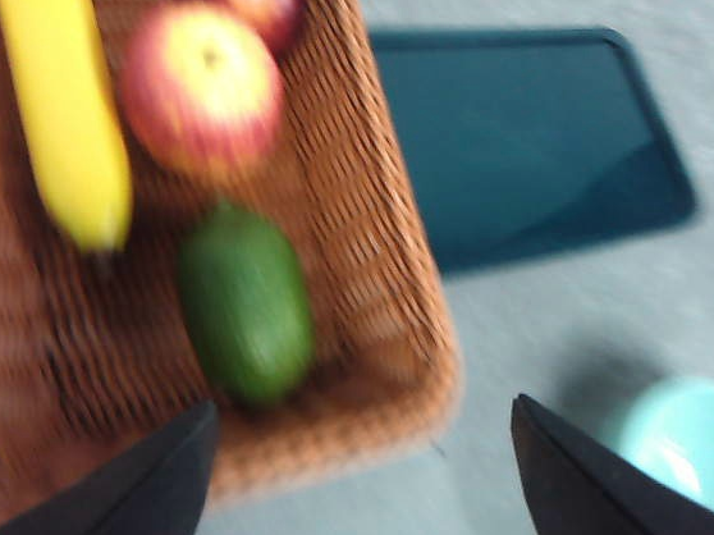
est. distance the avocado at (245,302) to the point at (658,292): 29 centimetres.
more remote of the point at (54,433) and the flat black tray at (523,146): The flat black tray at (523,146).
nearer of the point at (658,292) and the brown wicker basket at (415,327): The brown wicker basket at (415,327).
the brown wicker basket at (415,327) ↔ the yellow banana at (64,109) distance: 17 centimetres.
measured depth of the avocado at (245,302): 24 centimetres.
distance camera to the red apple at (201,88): 24 centimetres.
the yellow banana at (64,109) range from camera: 24 centimetres.
